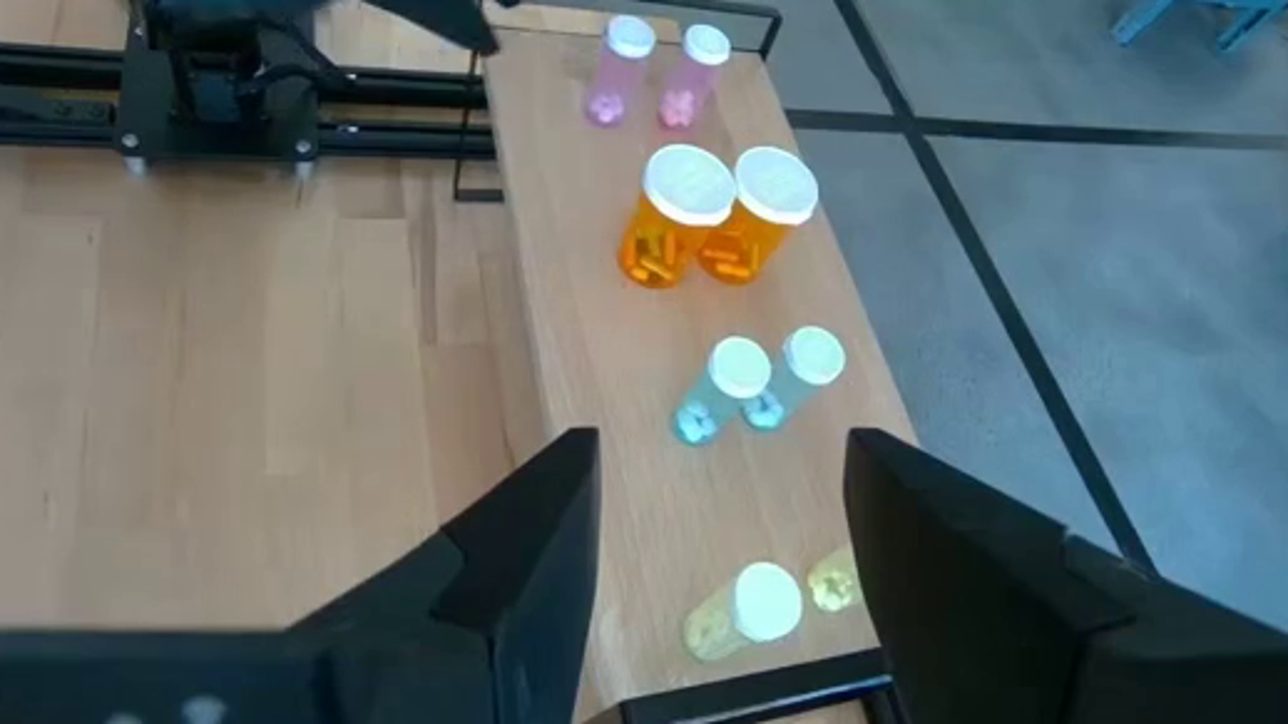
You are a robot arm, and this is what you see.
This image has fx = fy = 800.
Input: What gripper opening do I need for the white cap located at (685, 172) in m? Just the number.
Output: 0.044
Input: What's the straight distance from the tiny pink white-capped medicine bottle located at (630, 38) over to the white cap located at (685, 172) in m? Just the number.
Output: 0.104
Input: The white cap located at (685, 172) is how far from the camera in m? Just the number.
Output: 0.393
